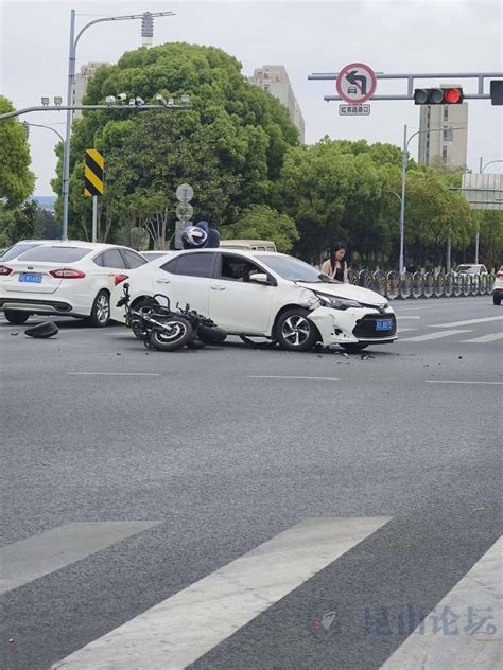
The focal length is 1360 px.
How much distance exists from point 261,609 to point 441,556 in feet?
3.94

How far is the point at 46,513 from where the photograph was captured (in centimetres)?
693

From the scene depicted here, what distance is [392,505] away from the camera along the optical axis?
7199 millimetres

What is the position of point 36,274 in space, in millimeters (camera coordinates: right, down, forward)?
(-3543, -1006, 22359)

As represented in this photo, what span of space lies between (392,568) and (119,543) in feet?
4.29

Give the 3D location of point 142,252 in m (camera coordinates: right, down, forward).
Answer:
(-2.17, -1.64, 27.09)

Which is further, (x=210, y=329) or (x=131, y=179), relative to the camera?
(x=131, y=179)

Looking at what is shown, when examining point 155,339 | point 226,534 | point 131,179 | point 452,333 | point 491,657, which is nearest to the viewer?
point 491,657

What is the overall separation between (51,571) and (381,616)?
1501 mm

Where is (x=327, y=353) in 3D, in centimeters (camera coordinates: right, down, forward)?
(104, 25, 1852)

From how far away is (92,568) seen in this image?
572 centimetres

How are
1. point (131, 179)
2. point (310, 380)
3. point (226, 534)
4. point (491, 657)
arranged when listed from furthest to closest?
point (131, 179) → point (310, 380) → point (226, 534) → point (491, 657)

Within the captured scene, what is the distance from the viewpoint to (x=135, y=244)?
61.8 metres

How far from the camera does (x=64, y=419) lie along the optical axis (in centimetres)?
1067

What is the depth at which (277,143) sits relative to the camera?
7375 centimetres

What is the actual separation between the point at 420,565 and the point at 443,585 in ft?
1.20

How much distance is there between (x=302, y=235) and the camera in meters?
77.7

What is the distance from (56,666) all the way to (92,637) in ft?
1.11

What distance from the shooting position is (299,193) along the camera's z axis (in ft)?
245

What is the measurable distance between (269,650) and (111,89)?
2652 inches

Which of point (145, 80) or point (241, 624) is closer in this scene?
point (241, 624)

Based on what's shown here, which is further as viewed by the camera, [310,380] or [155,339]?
[155,339]

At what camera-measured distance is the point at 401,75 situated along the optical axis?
29688 millimetres
